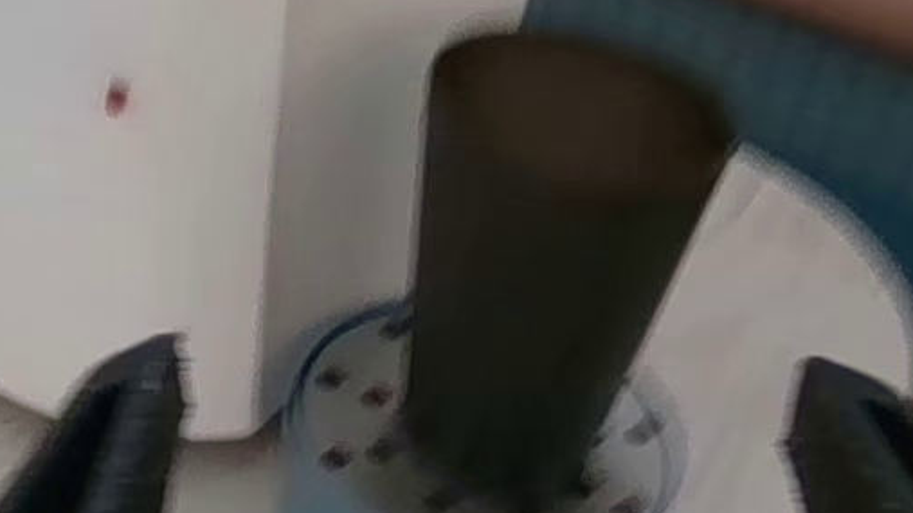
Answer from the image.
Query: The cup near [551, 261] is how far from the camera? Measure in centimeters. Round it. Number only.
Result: 28
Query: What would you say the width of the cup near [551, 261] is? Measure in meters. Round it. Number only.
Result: 0.06
